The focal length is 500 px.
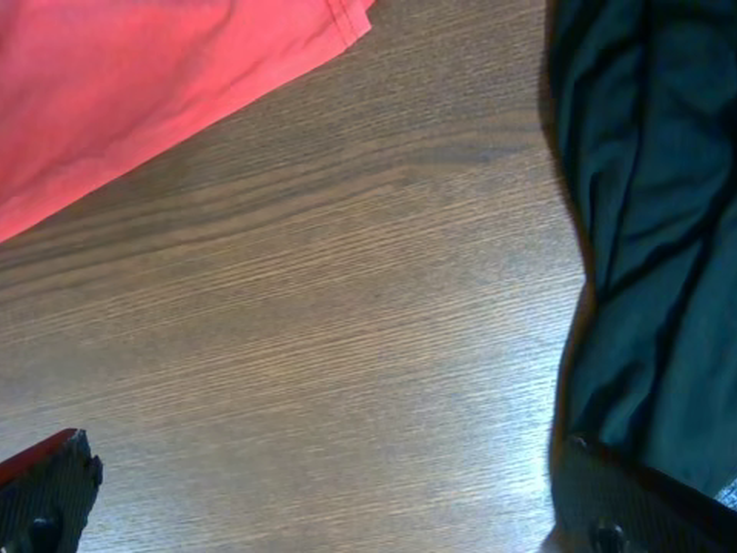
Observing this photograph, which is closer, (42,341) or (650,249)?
(650,249)

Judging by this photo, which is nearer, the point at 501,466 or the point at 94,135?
the point at 94,135

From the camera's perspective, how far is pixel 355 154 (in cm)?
26.8

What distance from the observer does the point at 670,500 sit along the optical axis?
0.232 ft

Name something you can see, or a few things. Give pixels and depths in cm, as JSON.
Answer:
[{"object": "black garment", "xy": [676, 231], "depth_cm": 25.3}]

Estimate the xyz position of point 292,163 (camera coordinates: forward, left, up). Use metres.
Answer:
(0.269, 0.042, 0.062)

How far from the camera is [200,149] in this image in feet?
0.880

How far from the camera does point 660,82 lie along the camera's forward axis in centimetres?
24.5

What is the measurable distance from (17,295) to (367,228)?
0.696 feet

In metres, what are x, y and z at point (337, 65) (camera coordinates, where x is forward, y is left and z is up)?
(0.263, 0.017, 0.112)

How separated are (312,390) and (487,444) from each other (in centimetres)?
10.3

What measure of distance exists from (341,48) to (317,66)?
16 mm

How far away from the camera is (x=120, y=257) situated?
0.904 feet

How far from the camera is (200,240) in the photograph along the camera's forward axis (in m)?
0.274

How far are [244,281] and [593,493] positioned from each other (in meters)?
0.221

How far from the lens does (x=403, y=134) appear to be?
0.267 metres

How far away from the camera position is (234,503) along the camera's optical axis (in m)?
0.292
